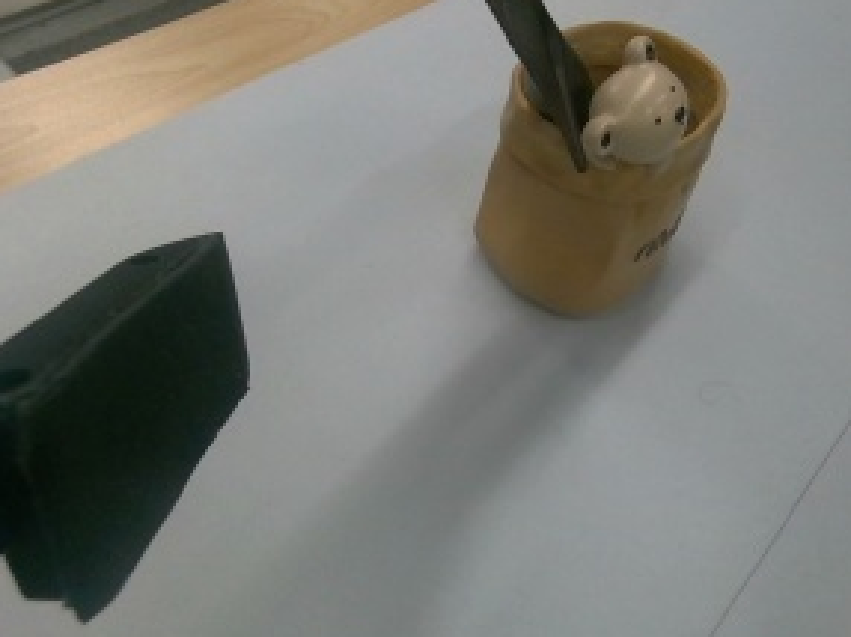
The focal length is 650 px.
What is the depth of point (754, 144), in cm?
33.0
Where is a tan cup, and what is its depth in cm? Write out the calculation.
Pixel: (572, 230)
Opposite edges: (501, 129), (686, 203)
Apparent span = √((686 − 501)² + (203 − 129)²) = 199 px
True span ≈ 6.9 cm
Distance from the camera = focal length × true span ÷ apparent span = 650 × 6.9 ÷ 199 = 22.5 cm
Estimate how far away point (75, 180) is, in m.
0.26
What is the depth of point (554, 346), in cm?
24.4
